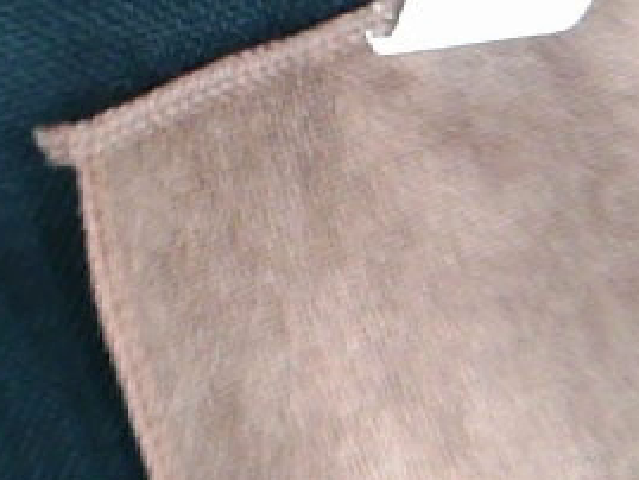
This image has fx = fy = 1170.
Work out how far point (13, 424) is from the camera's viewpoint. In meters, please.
Somewhere near 0.172 m.
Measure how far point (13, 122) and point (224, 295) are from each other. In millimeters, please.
Close to 40 mm.
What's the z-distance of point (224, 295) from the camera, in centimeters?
Roughly 17.7 cm.
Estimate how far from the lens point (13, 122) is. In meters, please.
Approximately 0.168 m.
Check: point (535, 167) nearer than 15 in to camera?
Yes.
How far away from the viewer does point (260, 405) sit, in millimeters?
Maybe 180 mm.
